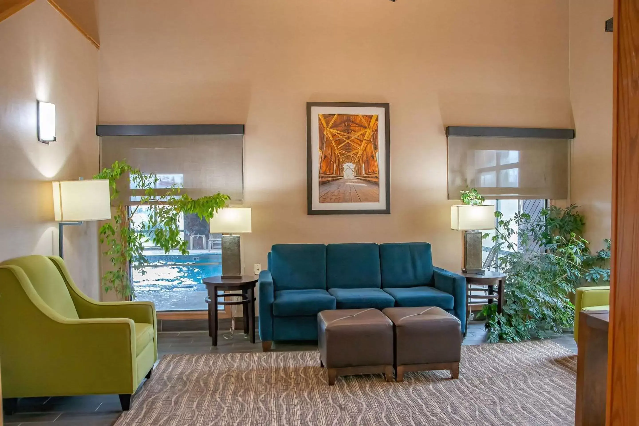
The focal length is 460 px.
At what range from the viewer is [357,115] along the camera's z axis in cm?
522

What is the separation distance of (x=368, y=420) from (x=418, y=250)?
2.46 metres

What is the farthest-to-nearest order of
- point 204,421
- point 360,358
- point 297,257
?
1. point 297,257
2. point 360,358
3. point 204,421

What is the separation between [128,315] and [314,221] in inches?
91.5

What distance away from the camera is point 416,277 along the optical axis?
4.92 metres

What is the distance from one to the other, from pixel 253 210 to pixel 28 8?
2.69 meters

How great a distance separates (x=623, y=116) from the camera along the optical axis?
4.68 feet

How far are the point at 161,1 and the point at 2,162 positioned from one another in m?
2.80

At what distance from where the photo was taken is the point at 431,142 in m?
5.35

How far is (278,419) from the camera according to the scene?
2.87m

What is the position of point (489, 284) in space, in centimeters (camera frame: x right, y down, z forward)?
(172, 72, 464)

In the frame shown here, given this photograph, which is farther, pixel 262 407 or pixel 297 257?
pixel 297 257

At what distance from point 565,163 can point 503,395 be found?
3522 mm

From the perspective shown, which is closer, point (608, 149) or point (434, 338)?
point (434, 338)

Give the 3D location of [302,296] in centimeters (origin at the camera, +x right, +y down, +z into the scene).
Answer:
(-16, 79, 433)

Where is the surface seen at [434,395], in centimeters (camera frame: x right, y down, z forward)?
(80, 127, 318)

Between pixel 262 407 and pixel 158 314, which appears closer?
pixel 262 407

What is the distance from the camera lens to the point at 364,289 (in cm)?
474

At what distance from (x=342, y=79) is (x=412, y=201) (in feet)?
5.32

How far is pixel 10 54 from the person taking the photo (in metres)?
3.26

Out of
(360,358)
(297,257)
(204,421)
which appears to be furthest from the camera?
(297,257)

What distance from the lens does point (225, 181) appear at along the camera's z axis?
5.08 m

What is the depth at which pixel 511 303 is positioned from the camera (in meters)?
4.76
